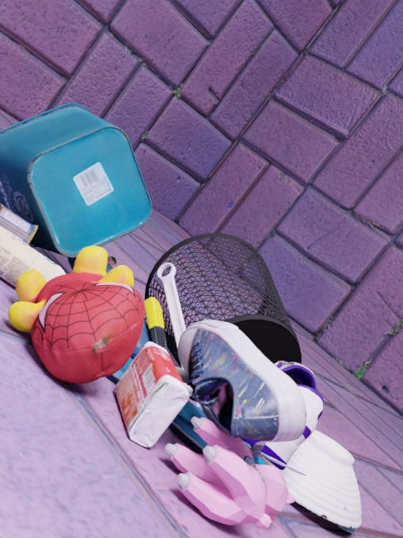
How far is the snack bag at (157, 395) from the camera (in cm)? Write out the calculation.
Edge pixels: (174, 362), (124, 427)
Real span across the view ~ 9.0 cm
Span in pixels = sqrt((174 - 124)**2 + (427 - 362)**2) = 82 px
Focal length ~ 770 px
Distance from the camera = focal length * real span / span in pixels = 770 * 9.0 / 82 = 84.5 cm
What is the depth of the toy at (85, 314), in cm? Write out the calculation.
Edge pixels: (10, 325), (132, 273)
Real span across the view ~ 14.8 cm
Span in pixels = sqrt((132 - 10)**2 + (325 - 273)**2) = 133 px
Distance from the camera = focal length * real span / span in pixels = 770 * 14.8 / 133 = 85.7 cm
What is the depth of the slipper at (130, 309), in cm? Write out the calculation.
Edge pixels: (97, 246), (123, 349)
Real span across the view ~ 15.4 cm
Span in pixels = sqrt((123 - 97)**2 + (349 - 246)**2) = 106 px
Distance from the camera = focal length * real span / span in pixels = 770 * 15.4 / 106 = 111.9 cm
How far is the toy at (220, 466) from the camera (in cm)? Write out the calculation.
Edge pixels: (166, 445), (270, 524)
Real span across the view ~ 13.6 cm
Span in pixels = sqrt((270 - 166)**2 + (524 - 445)**2) = 131 px
Distance from the camera = focal length * real span / span in pixels = 770 * 13.6 / 131 = 79.9 cm
